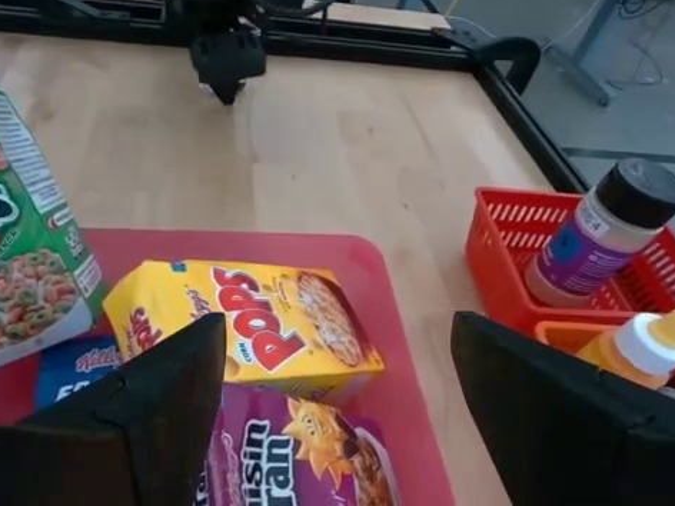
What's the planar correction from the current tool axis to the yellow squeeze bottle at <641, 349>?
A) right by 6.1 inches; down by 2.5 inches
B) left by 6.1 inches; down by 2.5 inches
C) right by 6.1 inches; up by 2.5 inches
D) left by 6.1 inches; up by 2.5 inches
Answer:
A
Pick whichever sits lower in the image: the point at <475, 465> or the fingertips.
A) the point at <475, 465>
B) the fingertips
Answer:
A
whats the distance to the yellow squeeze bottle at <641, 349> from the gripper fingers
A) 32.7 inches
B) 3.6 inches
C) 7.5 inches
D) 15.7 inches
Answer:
C
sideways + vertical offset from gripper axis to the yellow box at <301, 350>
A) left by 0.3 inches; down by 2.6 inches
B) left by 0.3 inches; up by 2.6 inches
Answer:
A
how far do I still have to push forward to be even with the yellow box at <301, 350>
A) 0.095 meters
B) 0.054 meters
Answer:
A
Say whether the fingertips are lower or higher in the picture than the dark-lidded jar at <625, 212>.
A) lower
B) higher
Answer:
A
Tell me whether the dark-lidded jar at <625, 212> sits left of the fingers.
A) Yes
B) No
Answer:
B
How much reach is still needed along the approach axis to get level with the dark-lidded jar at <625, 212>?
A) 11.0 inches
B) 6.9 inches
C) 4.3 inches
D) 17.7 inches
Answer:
B
